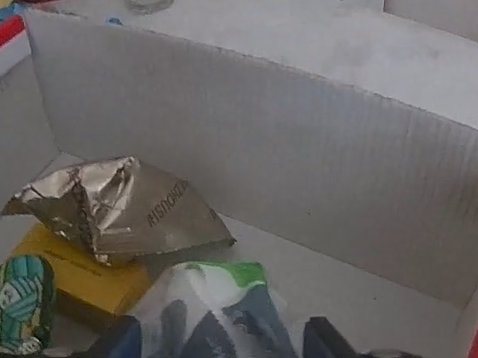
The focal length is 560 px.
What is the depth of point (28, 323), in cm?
20.9
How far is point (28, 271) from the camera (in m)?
0.23
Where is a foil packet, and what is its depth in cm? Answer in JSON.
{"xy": [122, 210], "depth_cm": 24.7}
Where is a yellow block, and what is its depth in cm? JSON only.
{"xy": [92, 292], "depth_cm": 25.5}
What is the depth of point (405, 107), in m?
0.21
